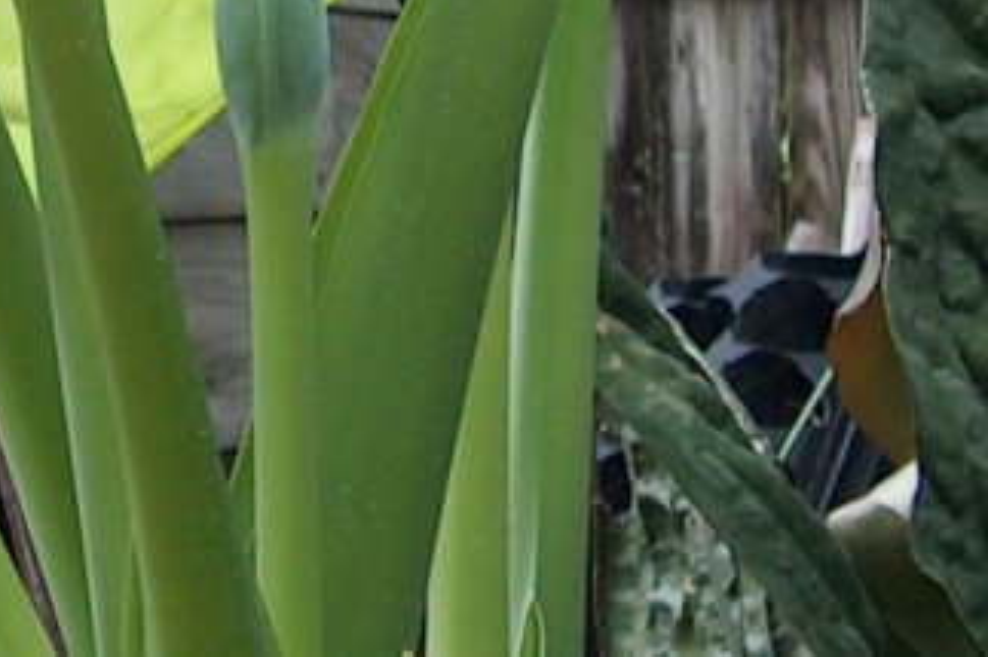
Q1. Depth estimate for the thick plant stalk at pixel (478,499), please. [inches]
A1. Somewhere near 81.6 inches.

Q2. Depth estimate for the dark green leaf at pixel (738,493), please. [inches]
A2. Somewhere near 84.9 inches.

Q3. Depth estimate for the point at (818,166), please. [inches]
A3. Somewhere near 207.0 inches.

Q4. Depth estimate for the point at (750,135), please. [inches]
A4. Somewhere near 206.9 inches.

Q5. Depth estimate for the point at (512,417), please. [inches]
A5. Somewhere near 82.9 inches.

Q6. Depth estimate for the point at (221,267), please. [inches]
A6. Somewhere near 199.7 inches.

